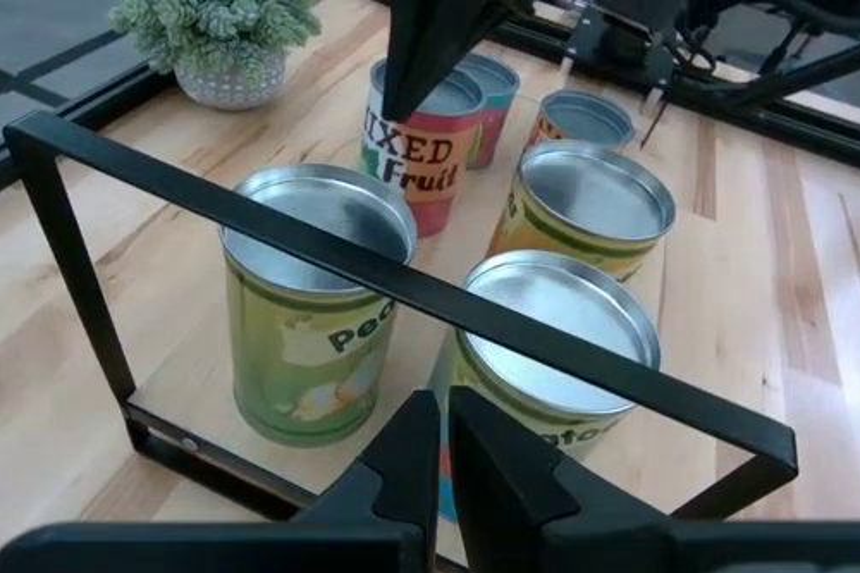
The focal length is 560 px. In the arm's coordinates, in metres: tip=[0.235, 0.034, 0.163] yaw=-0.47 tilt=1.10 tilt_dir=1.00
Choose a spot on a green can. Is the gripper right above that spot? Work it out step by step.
Green can: pixel (307, 327)
Where the gripper would land: below the picture
Gap right in the picture ≈ -0.028 m
Gap up in the picture ≈ 0.063 m
Picture right, in the arm's axes = (cos(yaw), sin(yaw)) = (cos(-0.47), sin(-0.47)) = (0.892, -0.453)
Picture up, in the arm's axes = (-sin(yaw), cos(yaw)) = (0.453, 0.892)
Move = gap right · picture right + gap up · picture up = -0.028 · (0.892, -0.453) + 0.063 · (0.453, 0.892) = (0.004, 0.069) m
Goal = tip + move = (0.235, 0.034) + (0.004, 0.069) = (0.239, 0.103) m
Distance to move = √(0.004² + 0.069²) = 0.069 m
Lined up (within 0.02 m)? 0.069 ≥ 0.02, so no
